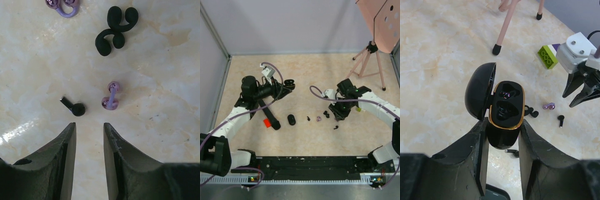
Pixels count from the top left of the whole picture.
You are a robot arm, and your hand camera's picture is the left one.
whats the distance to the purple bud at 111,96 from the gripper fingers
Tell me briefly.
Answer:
4.4 cm.
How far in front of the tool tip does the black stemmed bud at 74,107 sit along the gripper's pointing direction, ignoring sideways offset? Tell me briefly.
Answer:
It's 4.5 cm.
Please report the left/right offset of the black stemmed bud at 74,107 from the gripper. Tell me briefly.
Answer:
My estimate is 1.9 cm left.
